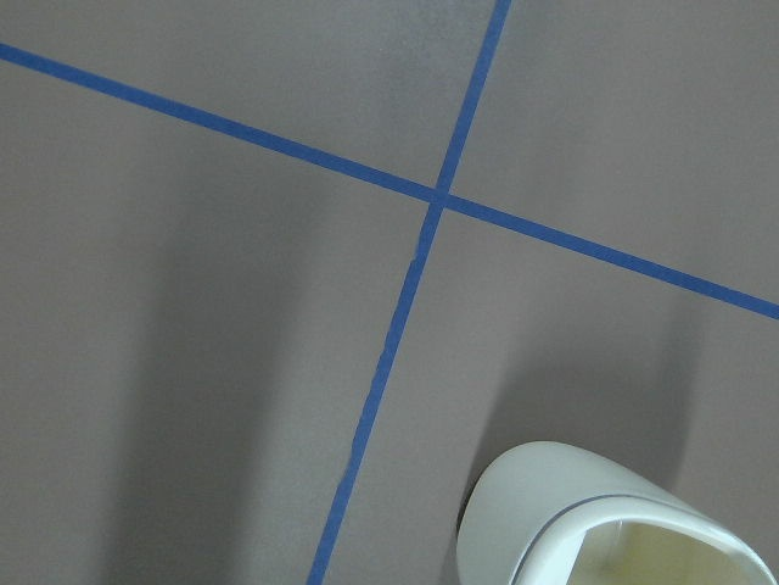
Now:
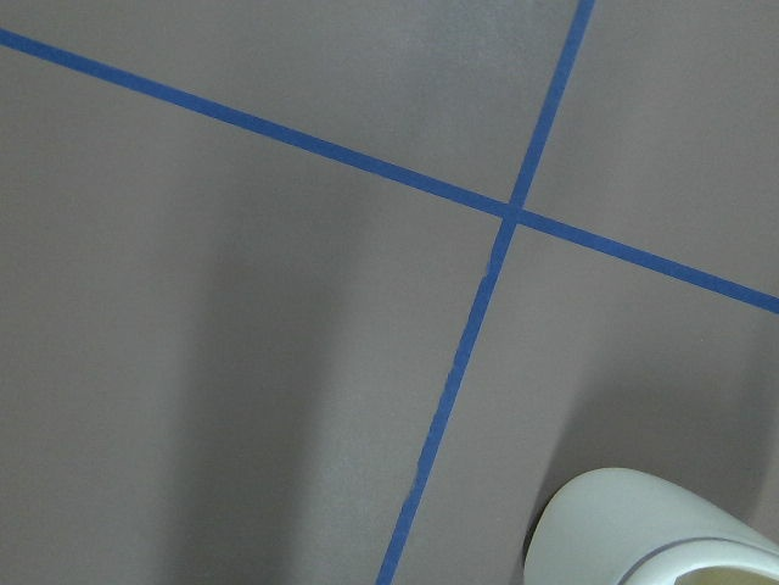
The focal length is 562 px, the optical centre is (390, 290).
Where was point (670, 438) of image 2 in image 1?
[594, 412]
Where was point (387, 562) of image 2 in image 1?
[324, 544]
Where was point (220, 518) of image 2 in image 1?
[155, 507]
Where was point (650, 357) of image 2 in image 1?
[574, 335]
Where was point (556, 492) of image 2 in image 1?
[488, 468]
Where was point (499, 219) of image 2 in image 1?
[427, 204]
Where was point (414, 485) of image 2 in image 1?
[349, 466]
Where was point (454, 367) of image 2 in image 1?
[386, 349]
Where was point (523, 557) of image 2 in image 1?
[457, 533]
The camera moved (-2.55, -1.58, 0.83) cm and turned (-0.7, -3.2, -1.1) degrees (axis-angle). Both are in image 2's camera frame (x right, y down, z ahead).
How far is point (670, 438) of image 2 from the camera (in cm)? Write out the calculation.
Same point in image 1: (594, 412)
Lens distortion: small
With the camera's turn undone = (594, 412) rotated by (0.7, 3.2, 1.1) degrees = (627, 412)
Shift in x = 627 - 670 = -43 px
Pixels from centre = 627 - 390 = 237 px
Depth = (focal length × move right - pixels from centre × move ahead) / shift = (562 × (-2.55) - 237 × 0.83) / (-43) = (-1433.1 - 196.71) / (-43) = -1629.81 / (-43) = 37.9 cm
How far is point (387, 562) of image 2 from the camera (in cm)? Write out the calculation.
Same point in image 1: (324, 544)
Lens distortion: small
With the camera's turn undone = (324, 544) rotated by (0.7, 3.2, 1.1) degrees = (351, 533)
Shift in x = 351 - 387 = -36 px
Pixels from centre = 351 - 390 = -39 px
Depth = (focal length × move right - pixels from centre × move ahead) / shift = (562 × (-2.55) - (-39) × 0.83) / (-36) = (-1433.1 - (-32.37)) / (-36) = -1400.73 / (-36) = 38.9 cm
